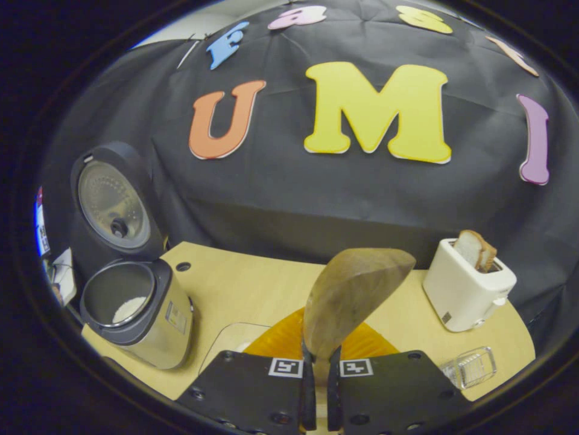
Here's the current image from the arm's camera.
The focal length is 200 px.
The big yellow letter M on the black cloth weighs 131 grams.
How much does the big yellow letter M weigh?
The big yellow letter M weighs 131 grams.
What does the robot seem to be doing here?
It is holding a large wooden spoon, seemingly to scoop or serve food.
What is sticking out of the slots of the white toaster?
Slices of bread are sticking out of the toaster.
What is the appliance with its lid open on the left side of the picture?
It looks like a rice cooker.
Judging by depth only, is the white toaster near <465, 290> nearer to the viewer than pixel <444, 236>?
Yes
